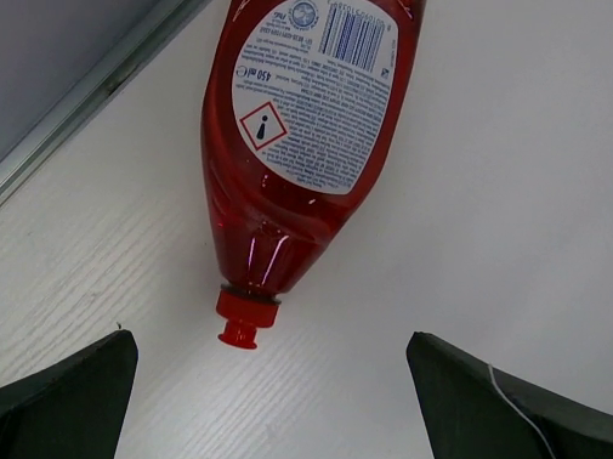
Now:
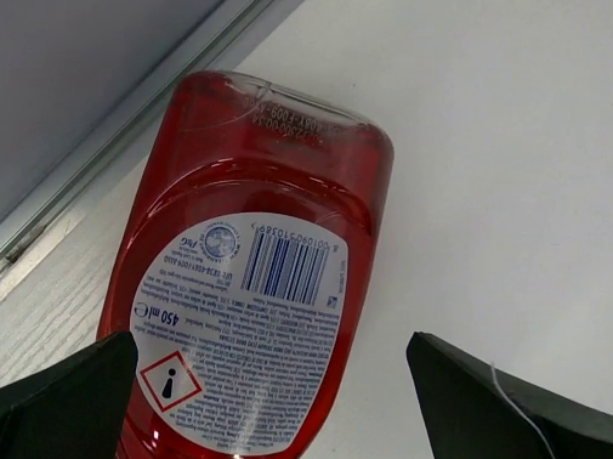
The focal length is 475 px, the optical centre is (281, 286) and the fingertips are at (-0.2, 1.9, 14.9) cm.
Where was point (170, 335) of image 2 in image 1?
[264, 88]
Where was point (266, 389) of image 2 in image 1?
[334, 137]
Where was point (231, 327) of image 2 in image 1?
[310, 82]
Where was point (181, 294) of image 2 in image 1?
[273, 56]
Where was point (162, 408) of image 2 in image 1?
[256, 147]
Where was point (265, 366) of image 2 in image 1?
[334, 117]
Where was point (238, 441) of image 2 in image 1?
[313, 178]
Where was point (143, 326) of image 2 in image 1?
[243, 83]
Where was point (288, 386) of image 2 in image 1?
[351, 138]
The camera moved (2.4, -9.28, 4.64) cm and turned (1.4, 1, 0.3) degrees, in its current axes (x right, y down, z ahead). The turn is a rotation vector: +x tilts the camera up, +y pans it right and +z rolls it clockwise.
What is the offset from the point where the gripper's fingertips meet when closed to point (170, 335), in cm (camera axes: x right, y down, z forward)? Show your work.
Match in image 1: (264, 88)
Lens distortion: small
With the camera's turn undone = (264, 88) rotated by (-1.4, -1, -0.3) degrees = (255, 101)
Parallax in y = 101 - 335 = -234 px
Pixels from centre = 101 - 286 = -185 px
Depth = (focal length * move down - pixels from centre * move ahead) / parallax = (475 * (-9.28) - (-185) * 4.64) / (-234) = (-4408 - (-858.4)) / (-234) = -3549.6 / (-234) = 15.2 cm
Right of the camera = (x - centre x) * depth / focal length = (170 - 281) * 15.2 / 475 = -3.6 cm
Down from the camera = (y - centre y) * depth / focal length = (335 - 286) * 15.2 / 475 = 1.6 cm
Offset = (right, down, depth) - fingertips = (-3.6, 1.6, 15.2) - (-0.2, 1.9, 14.9) = (-3.4, -0.3, 0.3) cm
Between the fingers? maybe
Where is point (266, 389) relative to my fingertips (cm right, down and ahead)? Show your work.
Match in image 1: (334, 137)
Lens distortion: small
With the camera's turn undone = (334, 137) rotated by (-1.4, -1, -0.3) degrees = (325, 150)
Parallax in y = 150 - 389 = -239 px
Pixels from centre = 150 - 286 = -136 px
Depth = (focal length * move down - pixels from centre * move ahead) / parallax = (475 * (-9.28) - (-136) * 4.64) / (-239) = (-4408 - (-631.04)) / (-239) = -3776.96 / (-239) = 15.8 cm
Right of the camera = (x - centre x) * depth / focal length = (266 - 281) * 15.8 / 475 = -0.5 cm
Down from the camera = (y - centre y) * depth / focal length = (389 - 286) * 15.8 / 475 = 3.4 cm
Offset = (right, down, depth) - fingertips = (-0.5, 3.4, 15.8) - (-0.2, 1.9, 14.9) = (-0.3, 1.5, 0.9) cm
Between the fingers? maybe
